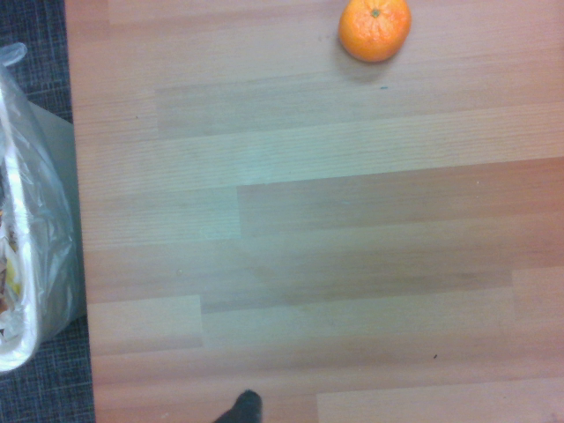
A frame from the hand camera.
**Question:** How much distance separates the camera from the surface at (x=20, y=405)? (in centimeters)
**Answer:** About 111.5 centimeters

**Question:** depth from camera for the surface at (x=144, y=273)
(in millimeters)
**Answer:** About 426 millimeters

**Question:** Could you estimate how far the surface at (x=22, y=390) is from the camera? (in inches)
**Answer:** About 44.0 inches

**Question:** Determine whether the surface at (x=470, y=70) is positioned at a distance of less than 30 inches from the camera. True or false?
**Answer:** True

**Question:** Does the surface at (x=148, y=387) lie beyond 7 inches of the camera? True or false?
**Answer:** True

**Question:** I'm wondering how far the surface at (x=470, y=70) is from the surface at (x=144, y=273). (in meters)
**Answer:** About 0.304 meters

